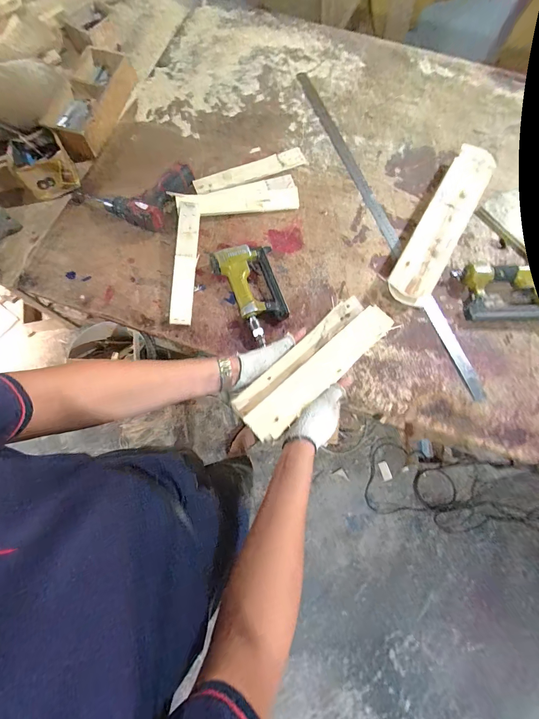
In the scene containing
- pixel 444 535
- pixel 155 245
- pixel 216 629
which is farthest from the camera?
pixel 444 535

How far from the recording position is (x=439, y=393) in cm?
64.4

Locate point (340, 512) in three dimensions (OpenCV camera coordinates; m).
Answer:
(0.285, 0.611, 1.247)

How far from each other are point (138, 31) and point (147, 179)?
49.6 centimetres

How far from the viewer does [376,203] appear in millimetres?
749

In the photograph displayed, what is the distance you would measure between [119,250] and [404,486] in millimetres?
1293

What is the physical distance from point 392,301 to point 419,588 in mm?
1134

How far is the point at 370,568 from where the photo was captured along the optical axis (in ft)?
3.883

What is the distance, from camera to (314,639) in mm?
1103

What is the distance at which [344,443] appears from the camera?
1.314 meters

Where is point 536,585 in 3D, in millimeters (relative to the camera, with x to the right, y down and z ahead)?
(973, 824, 1134)

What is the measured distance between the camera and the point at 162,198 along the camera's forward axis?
0.724 m

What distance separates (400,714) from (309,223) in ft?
5.253

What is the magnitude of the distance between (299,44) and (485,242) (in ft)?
2.399

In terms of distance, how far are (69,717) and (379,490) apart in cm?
128.6

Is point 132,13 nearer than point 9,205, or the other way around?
point 9,205

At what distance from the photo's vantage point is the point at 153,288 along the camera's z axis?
0.700 m

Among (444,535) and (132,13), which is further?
(444,535)

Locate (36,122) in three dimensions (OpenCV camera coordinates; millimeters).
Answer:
(-543, -552, 724)

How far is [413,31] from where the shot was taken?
1165 millimetres

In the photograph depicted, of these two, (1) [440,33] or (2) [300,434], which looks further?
(1) [440,33]

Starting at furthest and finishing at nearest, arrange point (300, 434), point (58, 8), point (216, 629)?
point (58, 8) > point (300, 434) > point (216, 629)

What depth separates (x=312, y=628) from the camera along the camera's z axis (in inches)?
43.90
